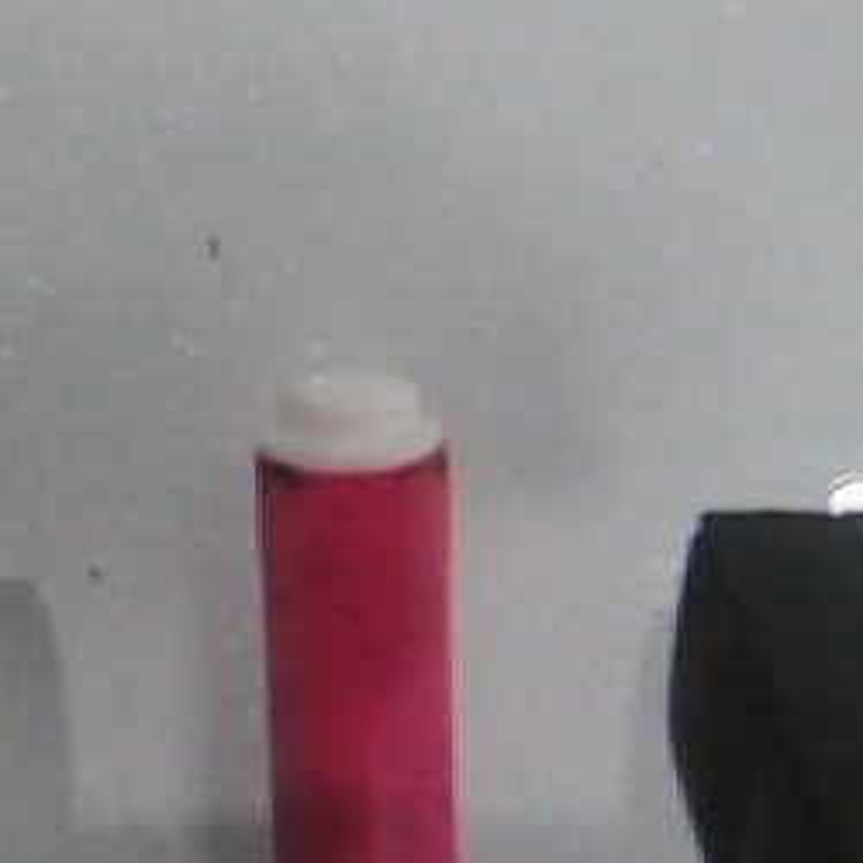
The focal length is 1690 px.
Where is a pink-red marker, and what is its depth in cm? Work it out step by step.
Location: (350, 464)
Opposite edges: (273, 754), (452, 749)
Span in pixels = √((452 − 273)² + (754 − 749)²) = 179 px
True span ≈ 1.5 cm
Distance = focal length × true span / span in pixels = 1690 × 1.5 / 179 = 14.2 cm
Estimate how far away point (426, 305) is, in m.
0.15
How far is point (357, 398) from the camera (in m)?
0.15
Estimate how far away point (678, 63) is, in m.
0.15
